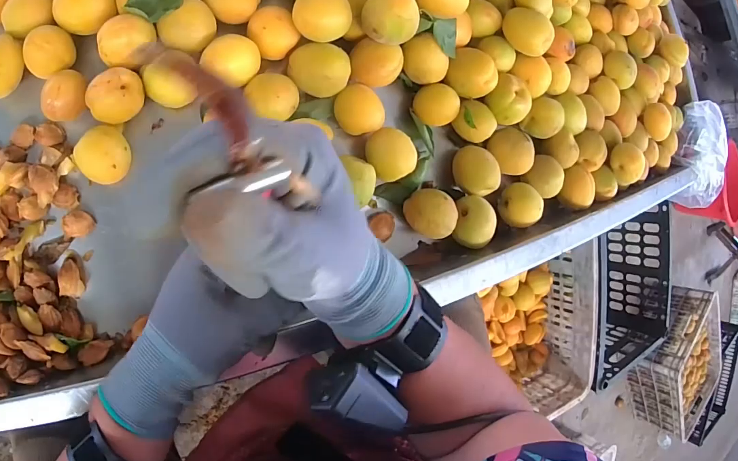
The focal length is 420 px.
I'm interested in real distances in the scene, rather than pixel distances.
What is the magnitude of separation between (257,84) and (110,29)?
0.392ft

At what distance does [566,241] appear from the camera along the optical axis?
39.3 centimetres

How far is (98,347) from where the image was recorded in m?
0.261

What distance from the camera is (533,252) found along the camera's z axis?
376mm

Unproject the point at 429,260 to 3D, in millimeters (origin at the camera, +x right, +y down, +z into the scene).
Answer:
(55, 27, 377)

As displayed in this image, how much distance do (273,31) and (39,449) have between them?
0.374 m

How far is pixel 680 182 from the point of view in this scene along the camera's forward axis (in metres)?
0.502

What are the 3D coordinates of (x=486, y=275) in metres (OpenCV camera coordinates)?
(0.103, 0.039, 0.353)

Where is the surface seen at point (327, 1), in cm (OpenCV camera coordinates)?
(-2.6, -17.0, 27.7)

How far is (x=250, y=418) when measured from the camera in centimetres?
41.0

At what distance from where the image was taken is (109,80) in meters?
0.228

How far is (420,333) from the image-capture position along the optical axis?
23.3cm

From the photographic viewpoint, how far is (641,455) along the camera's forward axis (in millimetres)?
1399

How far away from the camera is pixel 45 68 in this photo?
0.722 ft

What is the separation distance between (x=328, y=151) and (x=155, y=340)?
5.83 inches
